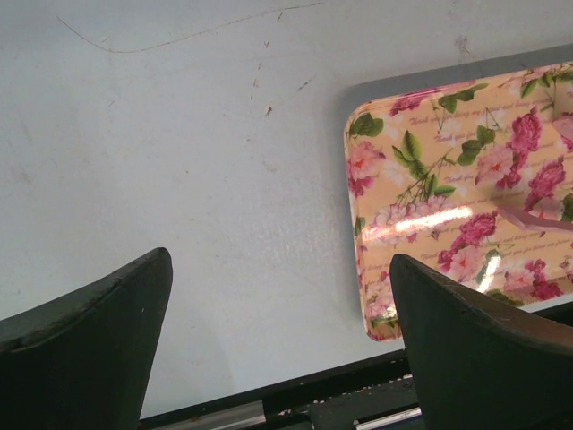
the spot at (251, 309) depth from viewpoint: 0.329 m
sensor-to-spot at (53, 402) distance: 0.073 m
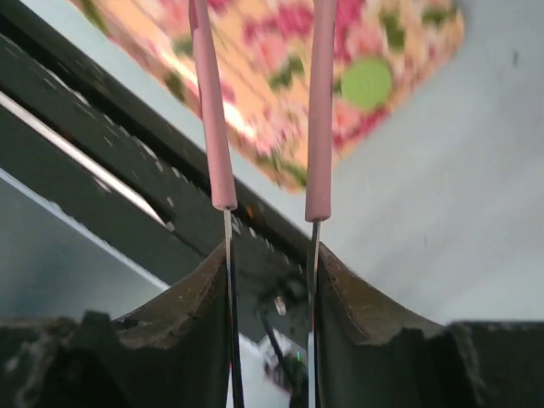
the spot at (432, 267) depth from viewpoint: 0.434 m
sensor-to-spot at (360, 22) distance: 0.333 m
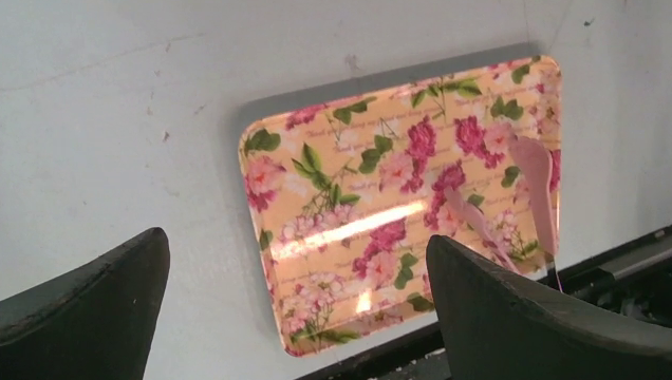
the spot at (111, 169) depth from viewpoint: 0.310 m
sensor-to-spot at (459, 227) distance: 0.434 m
